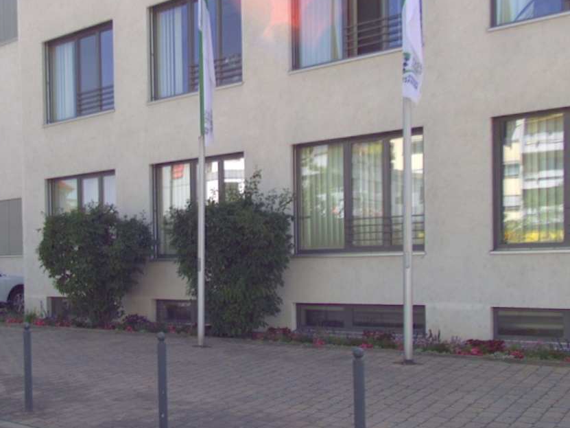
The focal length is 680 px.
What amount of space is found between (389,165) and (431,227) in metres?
1.29

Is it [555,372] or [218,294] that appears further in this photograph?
[218,294]

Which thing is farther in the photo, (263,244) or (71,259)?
(71,259)

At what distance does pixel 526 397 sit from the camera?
24.2 feet

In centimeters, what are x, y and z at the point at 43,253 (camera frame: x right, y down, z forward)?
(-482, 74, 1313)

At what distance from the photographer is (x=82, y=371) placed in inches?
353

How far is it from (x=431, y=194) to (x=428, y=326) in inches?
79.5

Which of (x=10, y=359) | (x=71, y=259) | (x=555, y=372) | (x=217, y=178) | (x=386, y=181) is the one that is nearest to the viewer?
(x=555, y=372)

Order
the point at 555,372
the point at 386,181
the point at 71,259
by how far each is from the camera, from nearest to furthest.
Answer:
the point at 555,372 < the point at 386,181 < the point at 71,259

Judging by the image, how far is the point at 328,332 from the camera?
11051 mm

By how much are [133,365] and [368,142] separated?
575cm

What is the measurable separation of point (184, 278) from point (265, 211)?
2.85 m

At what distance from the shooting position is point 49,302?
51.9ft

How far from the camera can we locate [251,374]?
864 cm

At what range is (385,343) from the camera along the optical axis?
34.6 feet

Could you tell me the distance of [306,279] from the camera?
40.7 ft

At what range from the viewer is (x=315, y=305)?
41.0ft

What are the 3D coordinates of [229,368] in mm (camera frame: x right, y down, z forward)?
(-743, 2009, 9115)

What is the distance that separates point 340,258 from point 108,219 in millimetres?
4523

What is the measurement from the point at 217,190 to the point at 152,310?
403 cm

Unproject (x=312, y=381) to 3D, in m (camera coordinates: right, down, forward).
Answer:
(0.32, 1.95, 8.28)

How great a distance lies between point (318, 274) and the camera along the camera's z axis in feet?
40.5
